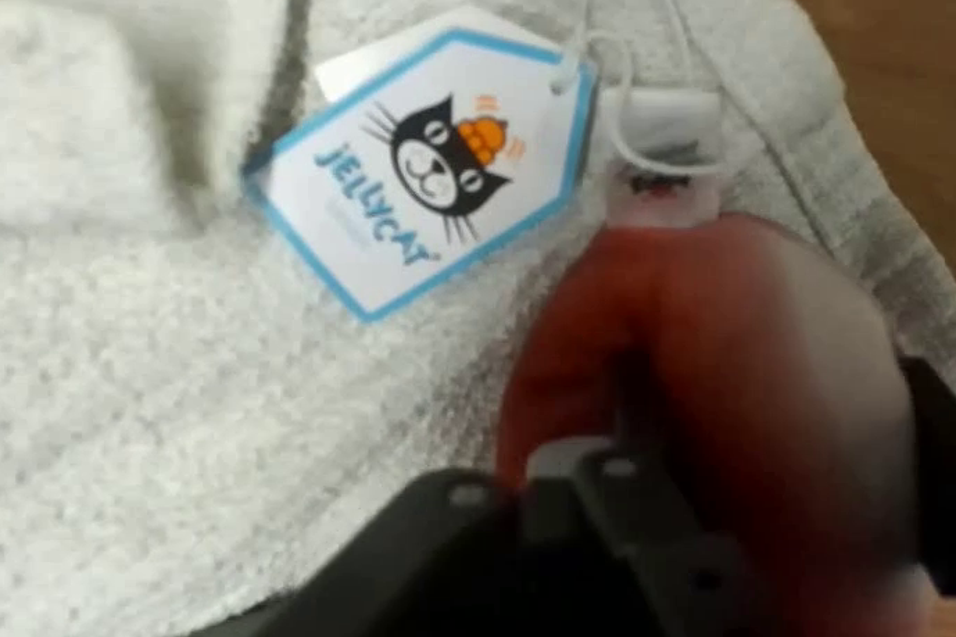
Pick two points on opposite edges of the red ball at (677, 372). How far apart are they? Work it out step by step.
Real size ≈ 6.0 cm
Endpoints: (545, 303), (916, 498)
Apparent size = √((916 - 545)² + (498 - 303)²) = 419 px
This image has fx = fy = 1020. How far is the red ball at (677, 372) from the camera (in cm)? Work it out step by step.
Distance from the camera = focal length · real size / apparent size = 1020 · 6.0 / 419 = 14.6 cm
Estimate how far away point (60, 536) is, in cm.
15.8
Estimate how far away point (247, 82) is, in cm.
14.4
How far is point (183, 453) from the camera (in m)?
0.160
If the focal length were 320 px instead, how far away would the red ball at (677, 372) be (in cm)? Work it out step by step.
Distance from the camera = focal length · real size / apparent size = 320 · 6.0 / 419 = 4.6 cm
